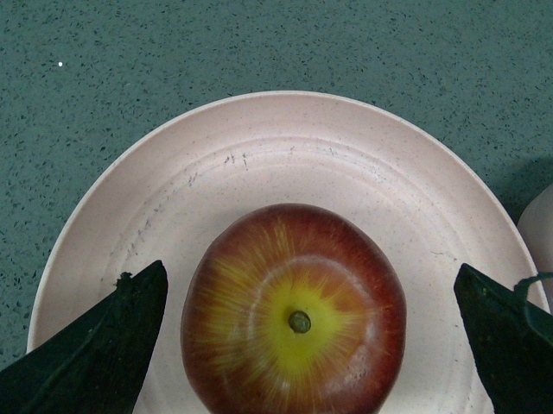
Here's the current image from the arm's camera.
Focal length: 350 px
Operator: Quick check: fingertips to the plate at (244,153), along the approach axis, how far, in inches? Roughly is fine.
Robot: approx. 4 in
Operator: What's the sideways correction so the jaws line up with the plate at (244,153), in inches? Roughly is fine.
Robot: 1 in left
